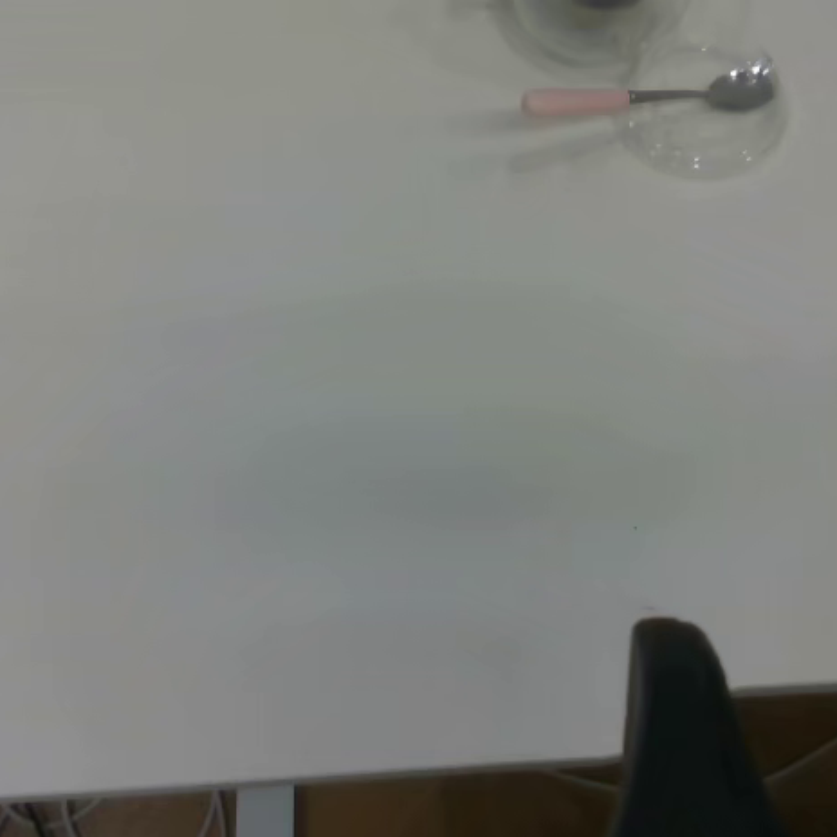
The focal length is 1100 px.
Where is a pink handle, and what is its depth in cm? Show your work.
Location: (538, 103)
Opposite edges: (522, 102), (628, 102)
Size in the image = 628 - 522 = 106 px
Actual size ~ 5.5 cm
Distance = focal length * actual size / size in the image = 1100 * 5.5 / 106 = 57.1 cm
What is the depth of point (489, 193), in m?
0.562
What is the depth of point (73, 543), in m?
0.481
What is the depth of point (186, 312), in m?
0.530
